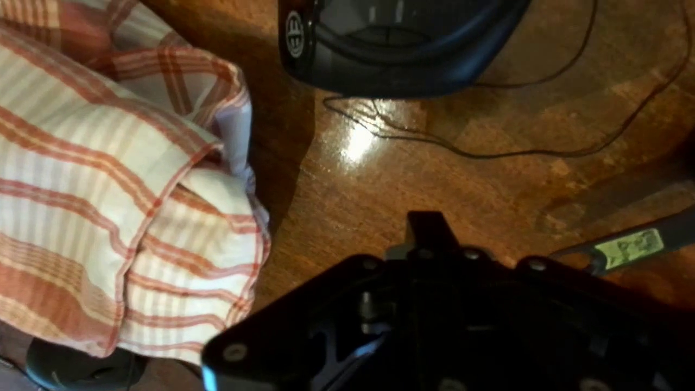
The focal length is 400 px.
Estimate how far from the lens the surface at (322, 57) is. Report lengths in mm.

162 mm

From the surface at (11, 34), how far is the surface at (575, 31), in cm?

23.6 cm

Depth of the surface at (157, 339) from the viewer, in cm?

20.4 cm

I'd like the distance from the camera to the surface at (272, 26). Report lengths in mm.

202 mm

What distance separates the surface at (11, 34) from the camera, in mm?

151 mm

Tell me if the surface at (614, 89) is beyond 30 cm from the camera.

Nope

